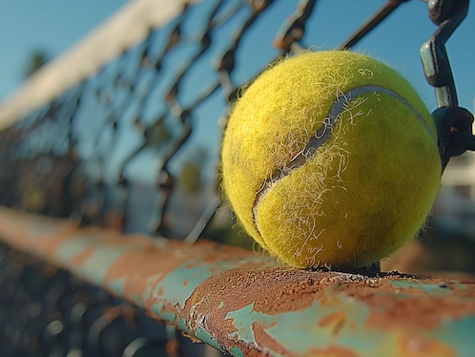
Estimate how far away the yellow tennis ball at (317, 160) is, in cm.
16.3
